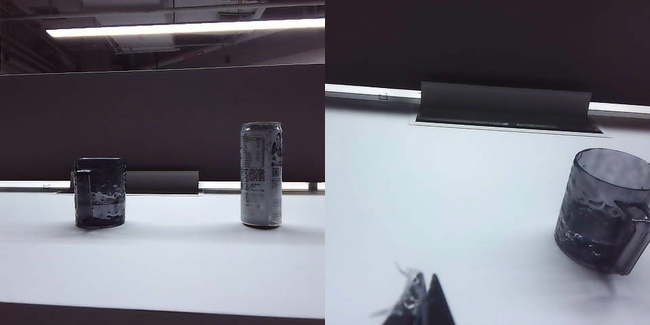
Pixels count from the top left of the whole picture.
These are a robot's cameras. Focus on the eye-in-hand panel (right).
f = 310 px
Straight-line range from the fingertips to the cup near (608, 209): 227 millimetres.
